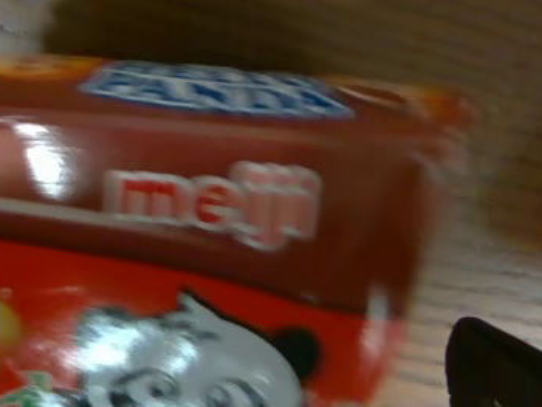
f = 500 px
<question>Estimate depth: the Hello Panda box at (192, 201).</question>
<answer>6.3 centimetres.</answer>
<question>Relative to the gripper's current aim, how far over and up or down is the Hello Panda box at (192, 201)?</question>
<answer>0.0 centimetres left, 4.2 centimetres up.</answer>
